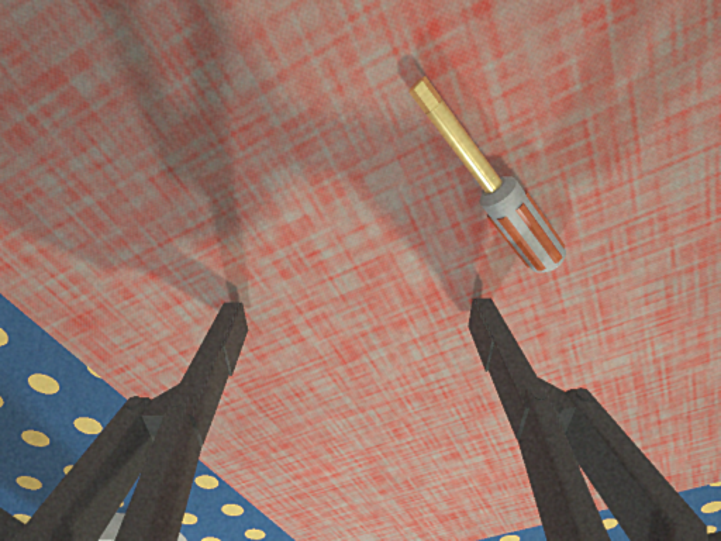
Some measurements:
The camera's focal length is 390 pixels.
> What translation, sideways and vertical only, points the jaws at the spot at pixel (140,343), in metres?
0.114 meters left and 0.023 meters down.
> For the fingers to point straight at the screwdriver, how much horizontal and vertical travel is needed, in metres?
0.053 meters right and 0.063 meters up.
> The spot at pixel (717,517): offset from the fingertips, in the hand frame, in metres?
0.282 meters right, 0.211 meters down and 0.009 meters forward.
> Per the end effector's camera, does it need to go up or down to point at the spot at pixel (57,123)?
Up.
